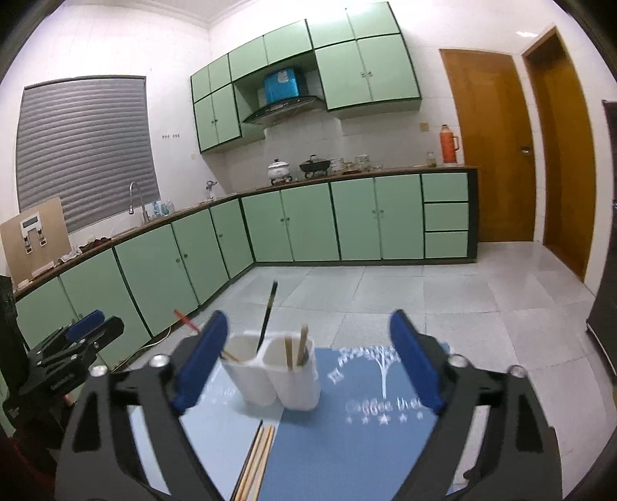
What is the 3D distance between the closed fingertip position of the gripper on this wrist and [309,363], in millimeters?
211

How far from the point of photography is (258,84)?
2067 millimetres

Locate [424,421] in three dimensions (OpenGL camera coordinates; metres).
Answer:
(0.177, -0.259, -0.259)

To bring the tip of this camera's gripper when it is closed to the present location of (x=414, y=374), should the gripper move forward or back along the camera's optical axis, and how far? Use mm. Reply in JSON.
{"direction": "back", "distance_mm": 43}

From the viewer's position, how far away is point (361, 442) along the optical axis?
0.256 metres

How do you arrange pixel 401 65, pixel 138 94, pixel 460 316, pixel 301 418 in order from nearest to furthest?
pixel 301 418 → pixel 460 316 → pixel 401 65 → pixel 138 94

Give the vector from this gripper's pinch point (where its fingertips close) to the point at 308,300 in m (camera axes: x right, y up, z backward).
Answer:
(-0.003, -0.306, -1.525)

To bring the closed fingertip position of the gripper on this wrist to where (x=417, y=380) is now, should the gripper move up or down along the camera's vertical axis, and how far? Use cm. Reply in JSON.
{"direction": "down", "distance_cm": 1.8}

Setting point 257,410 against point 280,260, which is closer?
point 257,410

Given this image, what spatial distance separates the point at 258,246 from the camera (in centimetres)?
237.8

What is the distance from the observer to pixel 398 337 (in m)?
0.106

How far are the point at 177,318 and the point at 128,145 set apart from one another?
1.607 m

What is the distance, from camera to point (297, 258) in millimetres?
2251

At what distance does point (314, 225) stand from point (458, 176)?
49.79 inches

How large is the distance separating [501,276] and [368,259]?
3.742 ft

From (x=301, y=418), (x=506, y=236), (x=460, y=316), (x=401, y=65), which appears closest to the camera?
(x=301, y=418)

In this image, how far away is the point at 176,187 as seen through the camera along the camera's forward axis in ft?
6.855

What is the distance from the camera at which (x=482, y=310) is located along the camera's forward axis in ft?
3.599

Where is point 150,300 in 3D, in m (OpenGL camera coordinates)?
(-1.081, -0.328, -1.324)

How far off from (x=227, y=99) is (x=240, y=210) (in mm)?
1208

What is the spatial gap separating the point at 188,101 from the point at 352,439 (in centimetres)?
307.5

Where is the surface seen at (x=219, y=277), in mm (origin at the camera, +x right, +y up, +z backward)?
(-774, -221, -1954)

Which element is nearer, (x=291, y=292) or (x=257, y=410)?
(x=257, y=410)

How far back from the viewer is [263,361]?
1.021 ft

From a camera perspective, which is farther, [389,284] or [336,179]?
[336,179]

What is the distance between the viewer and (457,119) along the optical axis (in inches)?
64.32

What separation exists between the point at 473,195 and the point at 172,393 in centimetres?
193.1
